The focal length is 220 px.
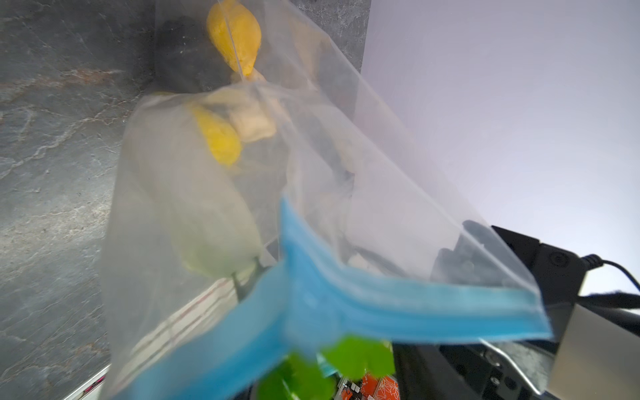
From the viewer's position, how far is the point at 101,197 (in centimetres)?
21.7

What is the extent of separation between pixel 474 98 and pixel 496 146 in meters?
0.121

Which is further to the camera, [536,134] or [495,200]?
[495,200]

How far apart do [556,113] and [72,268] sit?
80.2 cm

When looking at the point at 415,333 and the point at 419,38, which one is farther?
the point at 419,38

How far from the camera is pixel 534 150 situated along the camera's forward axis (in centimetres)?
51.0

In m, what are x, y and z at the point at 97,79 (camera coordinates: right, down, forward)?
(-0.189, -0.092, 0.188)

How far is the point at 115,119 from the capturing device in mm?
206

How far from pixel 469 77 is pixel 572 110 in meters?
0.202

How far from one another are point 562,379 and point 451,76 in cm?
56.3

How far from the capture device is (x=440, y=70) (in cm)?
52.9

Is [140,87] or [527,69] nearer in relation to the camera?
[140,87]

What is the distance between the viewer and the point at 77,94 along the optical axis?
0.596ft

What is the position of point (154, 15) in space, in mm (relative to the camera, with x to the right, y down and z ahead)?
(-154, -154, 204)

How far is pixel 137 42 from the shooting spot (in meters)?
0.201

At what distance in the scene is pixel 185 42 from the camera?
23.2cm

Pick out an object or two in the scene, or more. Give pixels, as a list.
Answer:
- zipper (380, 301)

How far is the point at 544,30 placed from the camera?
43.2 cm
